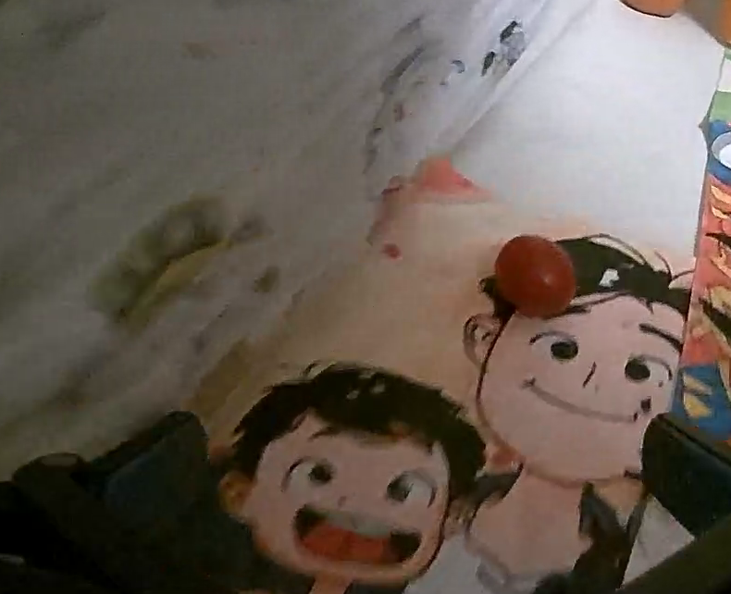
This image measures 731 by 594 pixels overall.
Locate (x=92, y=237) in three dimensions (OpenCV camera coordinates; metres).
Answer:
(-0.050, -0.010, 0.118)

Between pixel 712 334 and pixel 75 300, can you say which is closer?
pixel 75 300

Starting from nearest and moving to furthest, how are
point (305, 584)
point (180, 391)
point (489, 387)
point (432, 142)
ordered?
point (180, 391)
point (305, 584)
point (489, 387)
point (432, 142)

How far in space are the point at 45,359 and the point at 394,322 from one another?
5.85 inches

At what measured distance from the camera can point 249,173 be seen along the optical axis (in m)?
0.15

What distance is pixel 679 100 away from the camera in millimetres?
384

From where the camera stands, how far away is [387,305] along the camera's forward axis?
25.2cm

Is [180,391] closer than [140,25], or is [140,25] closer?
[140,25]

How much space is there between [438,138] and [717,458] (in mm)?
190

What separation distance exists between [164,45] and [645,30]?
17.84 inches

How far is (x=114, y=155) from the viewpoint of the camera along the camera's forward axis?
116 millimetres

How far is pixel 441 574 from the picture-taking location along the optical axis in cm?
18.2

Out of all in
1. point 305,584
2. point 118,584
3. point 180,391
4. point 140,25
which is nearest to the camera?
point 118,584

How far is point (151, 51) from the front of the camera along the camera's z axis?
0.373 ft

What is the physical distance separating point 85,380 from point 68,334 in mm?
12

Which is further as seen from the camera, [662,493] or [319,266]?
[319,266]

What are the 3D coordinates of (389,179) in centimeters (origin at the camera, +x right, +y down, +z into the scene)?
(0.8, -4.1, 23.6)

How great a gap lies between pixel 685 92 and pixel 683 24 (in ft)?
0.44

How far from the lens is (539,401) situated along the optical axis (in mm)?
226

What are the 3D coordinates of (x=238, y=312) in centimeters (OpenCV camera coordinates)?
(-3.2, 0.4, 17.0)

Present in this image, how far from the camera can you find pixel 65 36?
0.316ft

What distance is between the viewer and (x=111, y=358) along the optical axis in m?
0.13
